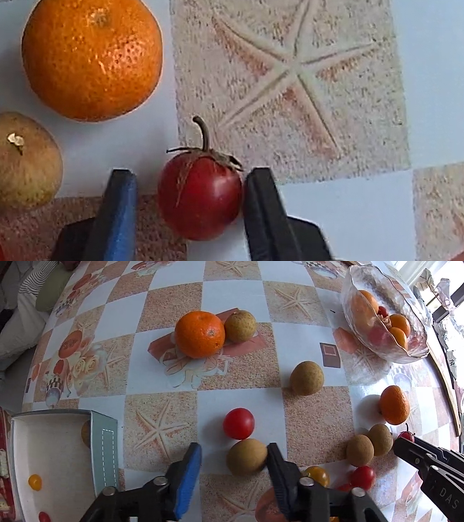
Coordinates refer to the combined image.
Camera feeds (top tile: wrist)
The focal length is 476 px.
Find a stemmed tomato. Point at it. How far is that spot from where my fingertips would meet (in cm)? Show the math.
Where the fingertips would meet: at (192, 196), depth ≈ 12.9 cm
Stemmed tomato: at (200, 196), depth ≈ 11.2 cm
Ahead = object depth − fingertip depth = 11.2 − 12.9 = -1.7 cm
Right of the fingertips ≈ 0.2 cm
Down from the fingertips ≈ -0.5 cm
Straight-line distance = √(ahead² + right² + down²) = √((-1.7)² + 0.2² + (-0.5)²) = 1.8 cm
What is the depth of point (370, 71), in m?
0.129
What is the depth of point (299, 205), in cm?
12.5
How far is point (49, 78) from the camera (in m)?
0.111
